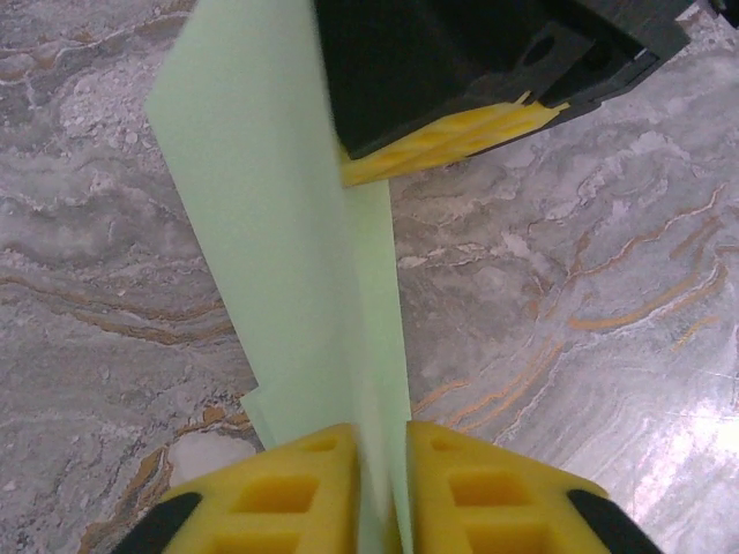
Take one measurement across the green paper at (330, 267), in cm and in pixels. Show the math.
Actual span ~ 4.9 cm
Opposite edges: (226, 303), (392, 247)
Span in the image = sqrt((392 - 226)**2 + (303 - 247)**2) = 175 px
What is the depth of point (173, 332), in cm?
12.5
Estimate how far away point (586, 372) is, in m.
0.124
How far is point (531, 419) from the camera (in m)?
0.120
